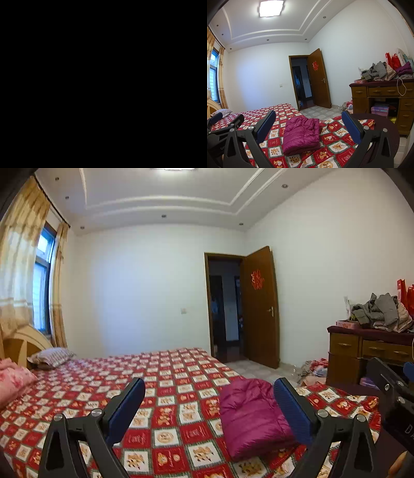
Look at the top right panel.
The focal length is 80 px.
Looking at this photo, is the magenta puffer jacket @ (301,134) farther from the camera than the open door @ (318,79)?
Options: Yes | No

No

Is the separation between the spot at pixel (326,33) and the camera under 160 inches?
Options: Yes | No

Yes

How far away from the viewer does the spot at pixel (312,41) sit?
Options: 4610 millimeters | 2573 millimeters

2573 millimeters

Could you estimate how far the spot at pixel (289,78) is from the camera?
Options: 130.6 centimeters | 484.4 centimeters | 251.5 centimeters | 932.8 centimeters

251.5 centimeters

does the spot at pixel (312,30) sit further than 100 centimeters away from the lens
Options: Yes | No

Yes

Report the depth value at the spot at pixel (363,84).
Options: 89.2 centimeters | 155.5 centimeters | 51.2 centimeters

89.2 centimeters

